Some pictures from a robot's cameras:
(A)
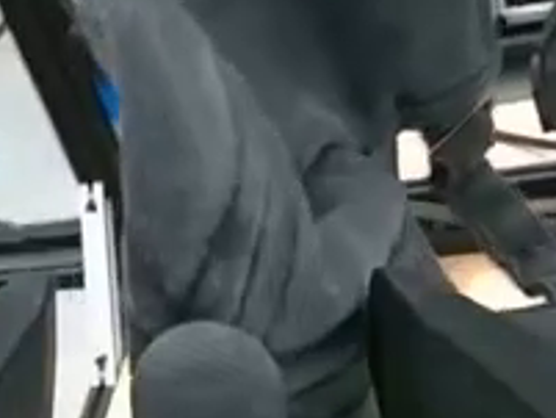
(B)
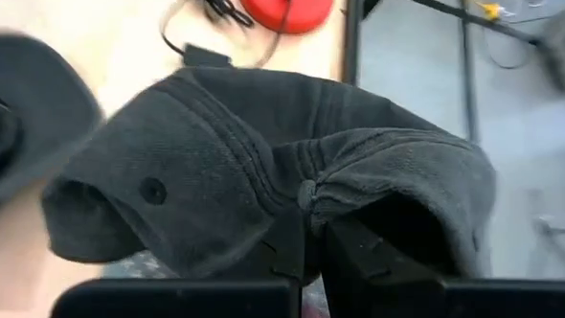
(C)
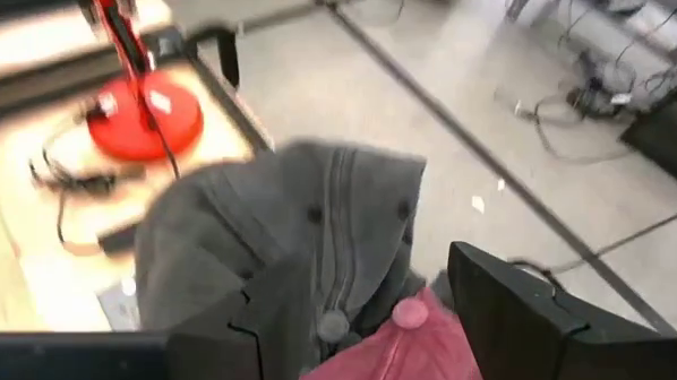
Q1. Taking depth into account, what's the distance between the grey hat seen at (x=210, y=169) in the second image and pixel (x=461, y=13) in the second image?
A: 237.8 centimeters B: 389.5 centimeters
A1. A

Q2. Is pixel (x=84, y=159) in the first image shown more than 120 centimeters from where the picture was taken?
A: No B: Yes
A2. A

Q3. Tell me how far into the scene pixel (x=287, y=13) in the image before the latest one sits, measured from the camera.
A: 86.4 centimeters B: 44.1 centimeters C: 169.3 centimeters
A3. B

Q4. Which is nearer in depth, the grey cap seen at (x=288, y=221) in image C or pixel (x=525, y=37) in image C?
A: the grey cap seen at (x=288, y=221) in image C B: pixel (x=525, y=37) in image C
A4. A

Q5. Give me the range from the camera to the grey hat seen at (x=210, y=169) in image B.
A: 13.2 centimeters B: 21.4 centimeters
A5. A

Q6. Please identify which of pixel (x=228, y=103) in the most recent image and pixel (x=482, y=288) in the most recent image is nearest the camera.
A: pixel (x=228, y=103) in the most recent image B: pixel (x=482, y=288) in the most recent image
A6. B

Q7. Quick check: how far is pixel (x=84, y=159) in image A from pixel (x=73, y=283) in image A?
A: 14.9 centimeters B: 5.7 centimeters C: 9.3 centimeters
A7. A

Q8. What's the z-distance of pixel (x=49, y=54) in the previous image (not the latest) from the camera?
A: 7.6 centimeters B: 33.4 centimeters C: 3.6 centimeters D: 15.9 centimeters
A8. B

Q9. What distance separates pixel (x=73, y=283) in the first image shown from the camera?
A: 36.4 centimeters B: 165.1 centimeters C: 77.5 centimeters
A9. C

